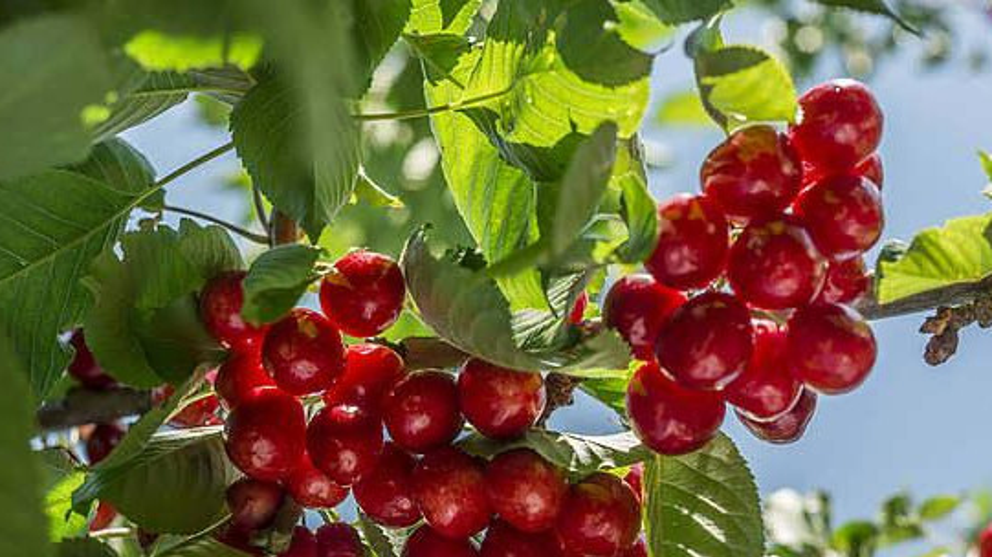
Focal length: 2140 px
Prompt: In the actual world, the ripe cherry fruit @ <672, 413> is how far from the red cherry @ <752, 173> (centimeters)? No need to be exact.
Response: It's about 6 cm.

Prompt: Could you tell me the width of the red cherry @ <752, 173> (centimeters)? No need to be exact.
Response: I'd put it at 2 cm.

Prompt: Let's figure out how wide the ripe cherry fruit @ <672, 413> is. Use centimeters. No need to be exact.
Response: Probably around 2 cm.

